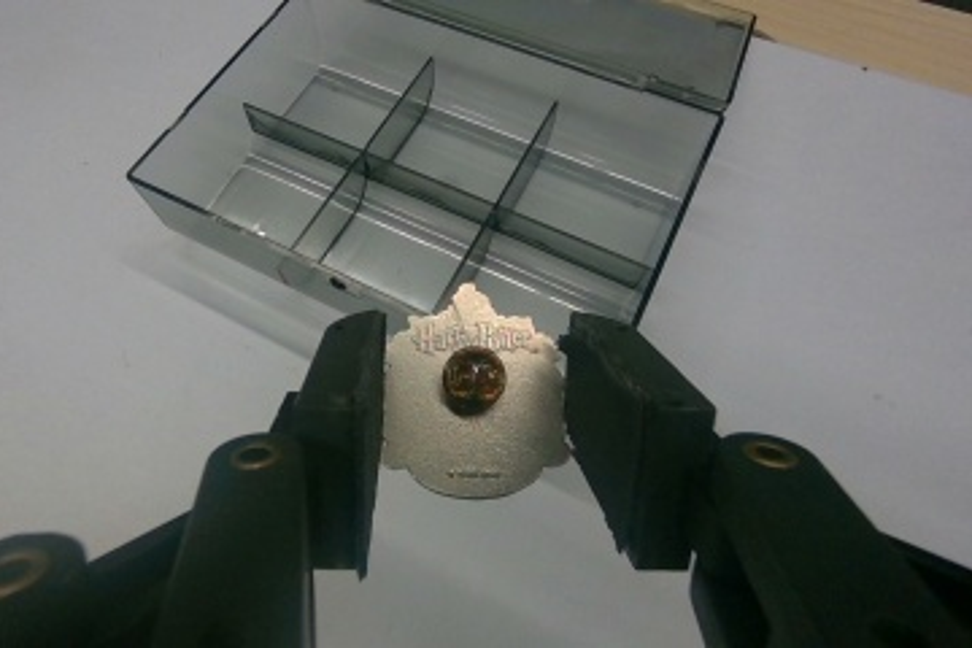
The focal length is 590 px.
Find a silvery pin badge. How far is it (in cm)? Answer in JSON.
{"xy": [473, 379], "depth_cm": 9.7}
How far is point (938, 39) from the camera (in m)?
0.291
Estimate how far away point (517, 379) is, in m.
0.097
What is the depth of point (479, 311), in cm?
9.9
